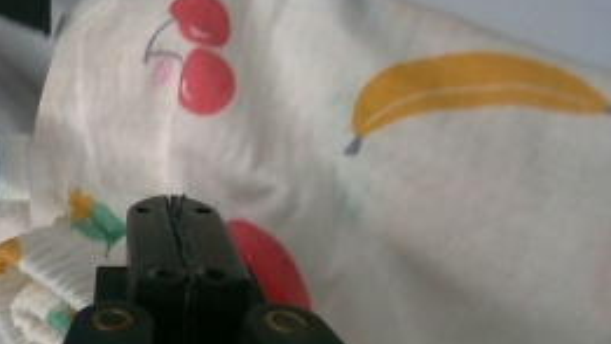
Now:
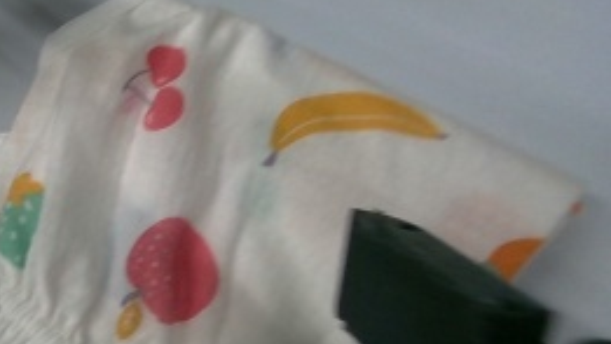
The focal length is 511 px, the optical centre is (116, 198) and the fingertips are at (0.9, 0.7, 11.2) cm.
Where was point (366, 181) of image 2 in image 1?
[493, 178]
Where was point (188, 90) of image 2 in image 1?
[237, 61]
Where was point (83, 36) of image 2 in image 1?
[97, 6]
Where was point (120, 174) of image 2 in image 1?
[167, 175]
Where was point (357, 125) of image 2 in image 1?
[476, 99]
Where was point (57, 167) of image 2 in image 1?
[92, 176]
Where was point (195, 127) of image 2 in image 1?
[252, 109]
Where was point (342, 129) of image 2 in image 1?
[455, 107]
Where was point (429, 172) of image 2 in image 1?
[590, 163]
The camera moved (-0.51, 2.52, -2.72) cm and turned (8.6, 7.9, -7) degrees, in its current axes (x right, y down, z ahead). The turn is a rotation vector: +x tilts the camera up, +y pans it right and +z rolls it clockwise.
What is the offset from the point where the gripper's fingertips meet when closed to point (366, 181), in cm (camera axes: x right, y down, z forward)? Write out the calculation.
Match in image 1: (493, 178)
Lens distortion: small
Without the rotation = (493, 178) rotated by (-8.6, -7.9, 7) degrees = (392, 292)
Disparity in y = 292 − 181 = 111 px
Pixels from centre = 292 − 198 = 94 px
Depth = (focal length × move down − pixels from centre × move ahead) / disparity = (511 × 2.52 − 94 × (-2.72)) / 111 = (1287.72 − (-255.68)) / 111 = 1543.4 / 111 = 13.9 cm
Right of the camera = (x − centre x) × depth / focal length = (366 − 116) × 13.9 / 511 = 6.8 cm
Down from the camera = (y − centre y) × depth / focal length = (181 − 198) × 13.9 / 511 = -0.5 cm
From the fingertips = (right, down, depth) − fingertips = (6.8, -0.5, 13.9) − (0.9, 0.7, 11.2) = (5.9, -1.2, 2.7) cm
Between the fingers? no
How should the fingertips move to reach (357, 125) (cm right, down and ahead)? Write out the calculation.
Match in image 1: (476, 99)
Lens distortion: small
Without the rotation = (476, 99) rotated by (-8.6, -7.9, 7) degrees = (380, 218)
Disparity in y = 218 − 125 = 93 px
Pixels from centre = 218 − 198 = 20 px
Depth = (focal length × move down − pixels from centre × move ahead) / disparity = (511 × 2.52 − 20 × (-2.72)) / 93 = (1287.72 − (-54.4)) / 93 = 1342.12 / 93 = 14.4 cm
Right of the camera = (x − centre x) × depth / focal length = (357 − 116) × 14.4 / 511 = 6.8 cm
Down from the camera = (y − centre y) × depth / focal length = (125 − 198) × 14.4 / 511 = -2.1 cm
From the fingertips = (right, down, depth) − fingertips = (6.8, -2.1, 14.4) − (0.9, 0.7, 11.2) = (5.9, -2.8, 3.2) cm
Between the fingers? no
